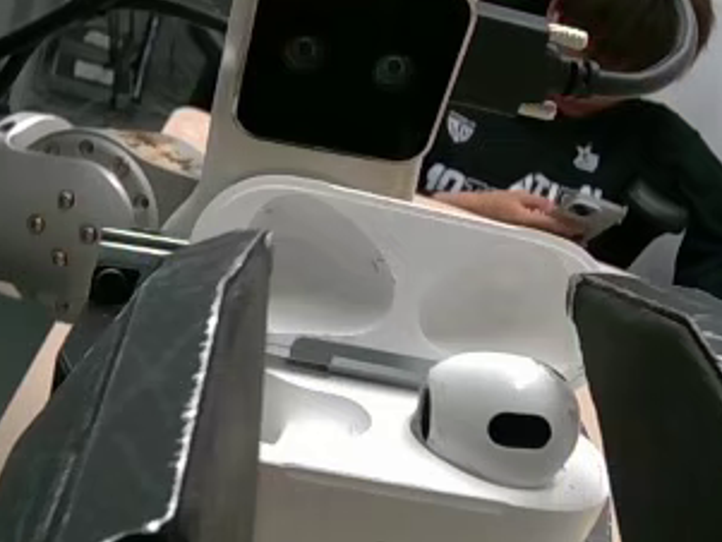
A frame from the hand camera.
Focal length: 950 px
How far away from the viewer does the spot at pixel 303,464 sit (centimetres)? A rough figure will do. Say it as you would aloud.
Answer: eleven centimetres
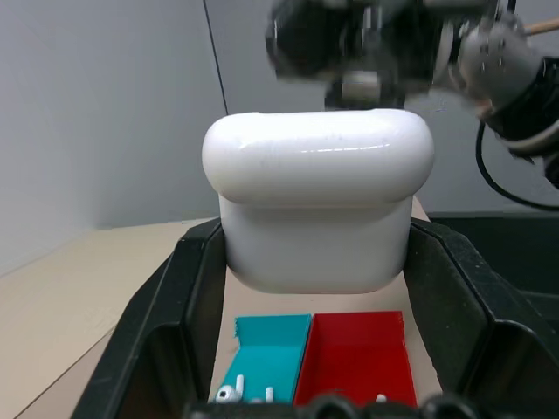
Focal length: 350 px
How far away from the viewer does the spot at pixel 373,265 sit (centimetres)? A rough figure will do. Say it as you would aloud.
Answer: nine centimetres
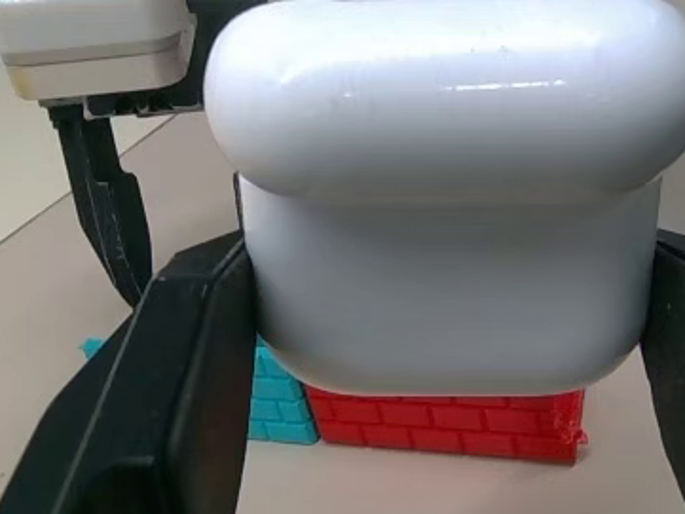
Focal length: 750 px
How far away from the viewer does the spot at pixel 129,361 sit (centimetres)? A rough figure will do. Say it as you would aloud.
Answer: seven centimetres
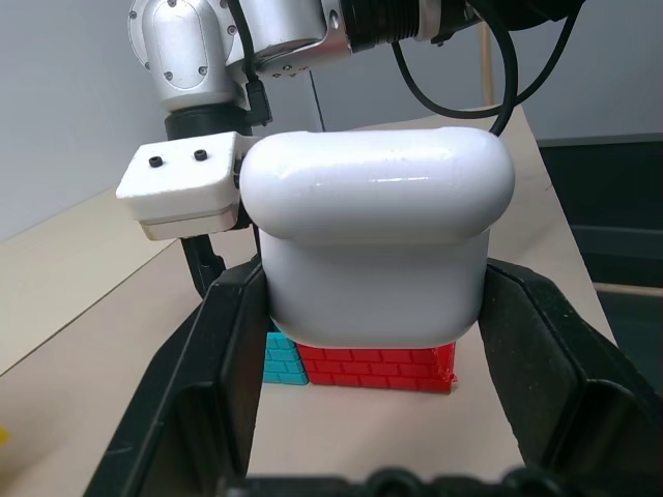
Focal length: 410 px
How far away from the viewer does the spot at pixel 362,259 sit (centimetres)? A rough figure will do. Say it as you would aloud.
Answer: eight centimetres
